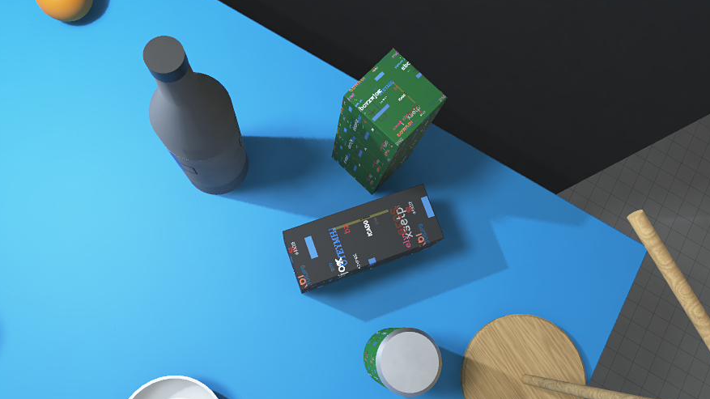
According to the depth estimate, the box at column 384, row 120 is 21.6 inches from the camera.
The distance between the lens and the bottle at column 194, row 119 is 20.2 inches.
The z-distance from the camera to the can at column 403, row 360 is 23.0 inches.
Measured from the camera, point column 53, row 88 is 28.8 inches away.
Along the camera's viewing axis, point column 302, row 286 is 24.5 inches out.
